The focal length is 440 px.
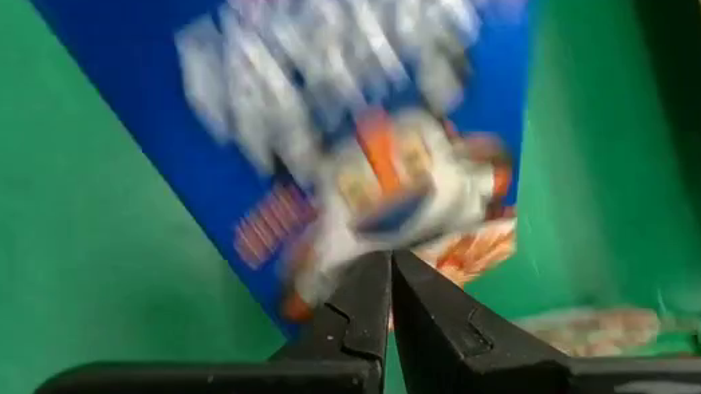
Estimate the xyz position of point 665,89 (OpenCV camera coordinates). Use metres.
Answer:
(0.141, -0.048, 0.192)

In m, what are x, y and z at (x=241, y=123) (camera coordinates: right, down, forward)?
(-0.022, -0.015, 0.089)

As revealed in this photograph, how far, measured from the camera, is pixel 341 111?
0.09m

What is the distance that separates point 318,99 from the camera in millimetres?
90

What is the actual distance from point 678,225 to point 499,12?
15.4 cm

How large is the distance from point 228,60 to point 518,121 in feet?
0.21

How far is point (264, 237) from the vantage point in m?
0.10

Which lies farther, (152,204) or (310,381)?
(152,204)

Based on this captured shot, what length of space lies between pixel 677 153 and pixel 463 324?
0.18 metres

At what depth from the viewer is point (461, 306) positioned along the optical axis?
0.244 feet

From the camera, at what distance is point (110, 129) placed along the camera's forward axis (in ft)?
0.51

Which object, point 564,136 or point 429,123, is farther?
point 564,136

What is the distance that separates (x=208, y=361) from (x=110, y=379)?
124 mm

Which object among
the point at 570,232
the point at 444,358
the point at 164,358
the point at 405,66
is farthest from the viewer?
the point at 570,232

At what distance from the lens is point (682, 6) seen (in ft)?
0.66

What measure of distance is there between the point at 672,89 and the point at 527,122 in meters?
0.07

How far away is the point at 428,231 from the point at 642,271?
0.13m

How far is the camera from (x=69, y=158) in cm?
15.1

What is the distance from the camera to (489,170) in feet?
0.33

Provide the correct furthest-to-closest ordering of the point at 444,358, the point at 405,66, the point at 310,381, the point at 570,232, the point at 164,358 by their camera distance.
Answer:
the point at 570,232, the point at 164,358, the point at 405,66, the point at 444,358, the point at 310,381

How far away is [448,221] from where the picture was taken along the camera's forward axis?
0.10 metres

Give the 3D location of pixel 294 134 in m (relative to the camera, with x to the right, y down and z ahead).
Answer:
(-0.012, -0.013, 0.091)

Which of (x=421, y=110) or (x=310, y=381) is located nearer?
(x=310, y=381)
